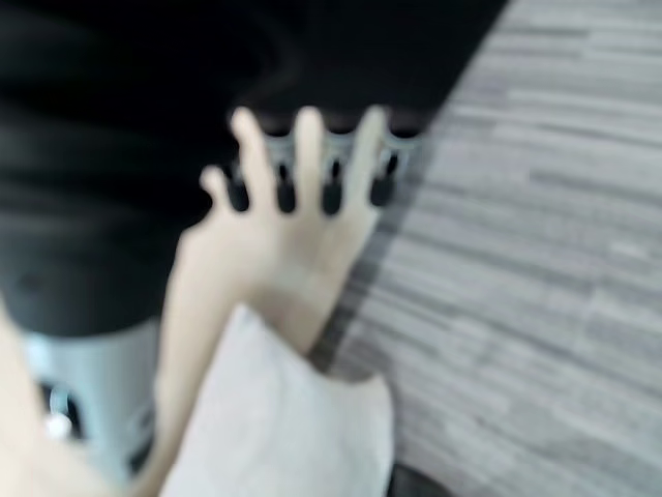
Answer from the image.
> What is the Euclidean distance between the surface at (362, 83) and the surface at (393, 434)? A rough figure will do. Don't use digits.
five hundred seventy-two millimetres
> Next: the surface at (362, 83) or the surface at (351, 351), which is closer to the camera?
the surface at (362, 83)
> Distance of the surface at (468, 313) relative to the surface at (118, 335)? A rough figure will do. Don't use digits.
five hundred seventy-six millimetres
